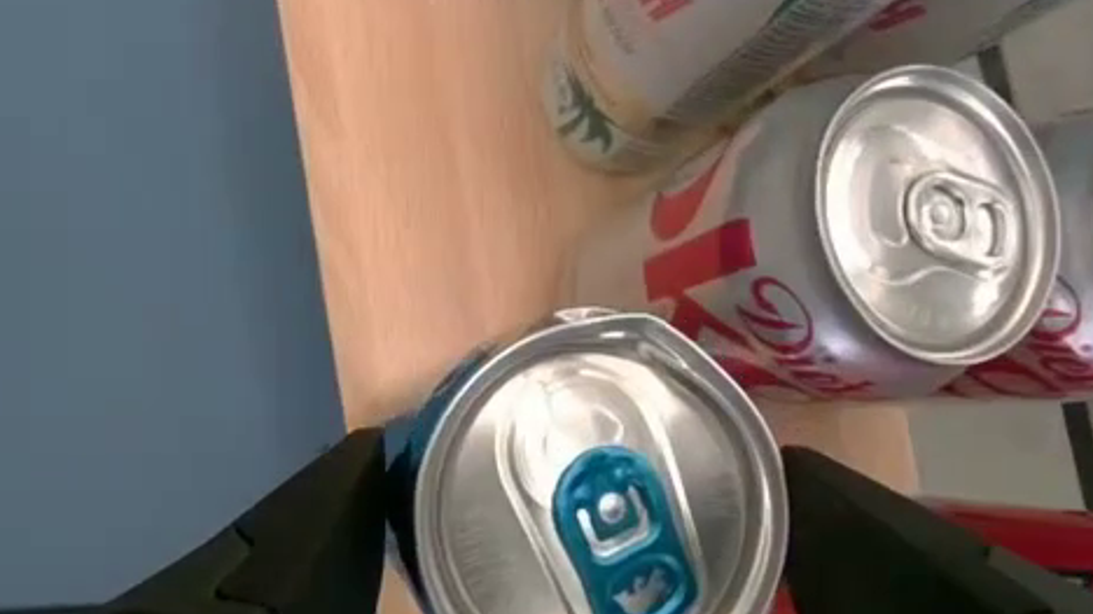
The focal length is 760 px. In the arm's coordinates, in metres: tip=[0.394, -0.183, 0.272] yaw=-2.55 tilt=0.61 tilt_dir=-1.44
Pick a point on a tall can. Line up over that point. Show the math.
Tall can: at (839, 248)
Going straight down, the gripper lands at: (590, 483)
Gap right in the image: about 0.044 m
Gap up in the image: about 0.039 m
Image right, in the arm's axes = (cos(yaw), sin(yaw)) = (cos(-2.55), sin(-2.55)) = (-0.830, -0.558)
Image up, in the arm's axes = (-sin(yaw), cos(yaw)) = (0.558, -0.830)
Move = gap right * image right + gap up * image up = 0.044 * (-0.830, -0.558) + 0.039 * (0.558, -0.830) = (-0.015, -0.057) m
Target = tip + move = (0.394, -0.183) + (-0.015, -0.057) = (0.379, -0.240) m
Length of the move = sqrt((-0.015)^2 + (-0.057)^2) = 0.059 m
Lined up before moving (within 0.02 m)? 0.059 >= 0.02, so no
